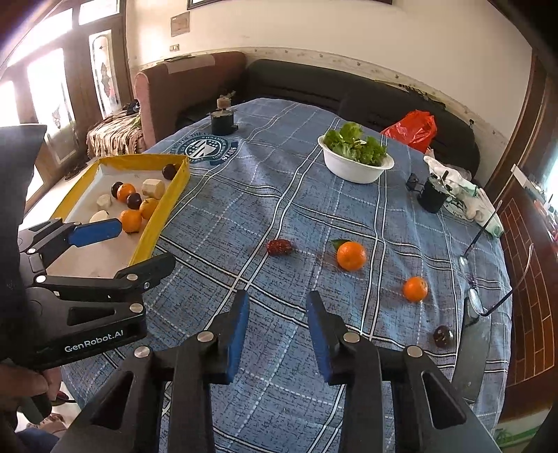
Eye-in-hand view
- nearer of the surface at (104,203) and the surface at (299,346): The surface at (299,346).
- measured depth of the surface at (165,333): 19.4 cm.
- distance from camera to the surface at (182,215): 30.2 cm.
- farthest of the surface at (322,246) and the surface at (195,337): The surface at (322,246).
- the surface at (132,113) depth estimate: 169.0 cm.
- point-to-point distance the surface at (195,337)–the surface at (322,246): 22.8 cm.
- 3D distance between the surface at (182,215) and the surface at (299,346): 24.5 cm.
